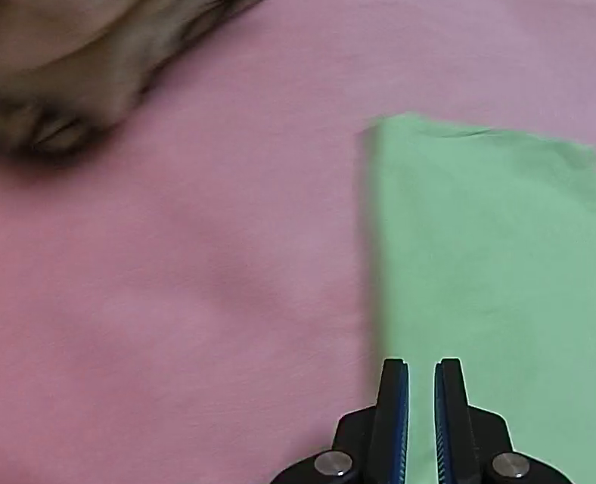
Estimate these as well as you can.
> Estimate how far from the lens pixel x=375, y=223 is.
Somewhere near 20.8 centimetres.
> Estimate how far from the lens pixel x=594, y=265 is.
Somewhere near 23.9 centimetres.
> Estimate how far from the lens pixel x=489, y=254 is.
Somewhere near 21.9 centimetres.
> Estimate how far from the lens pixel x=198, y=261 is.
Somewhere near 18.3 centimetres.
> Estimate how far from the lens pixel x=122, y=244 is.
Somewhere near 17.9 centimetres.
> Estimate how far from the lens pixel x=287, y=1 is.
Somewhere near 33.1 centimetres.
